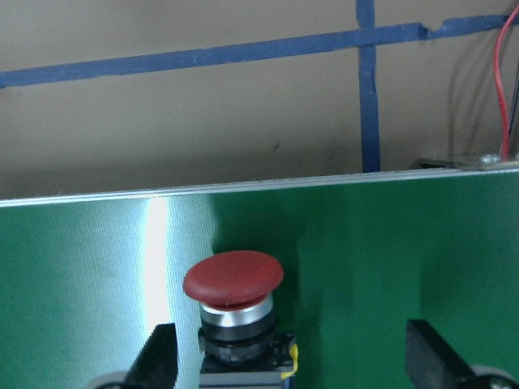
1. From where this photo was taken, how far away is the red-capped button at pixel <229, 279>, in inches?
5.5 in
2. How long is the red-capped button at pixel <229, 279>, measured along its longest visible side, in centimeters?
3.9 cm
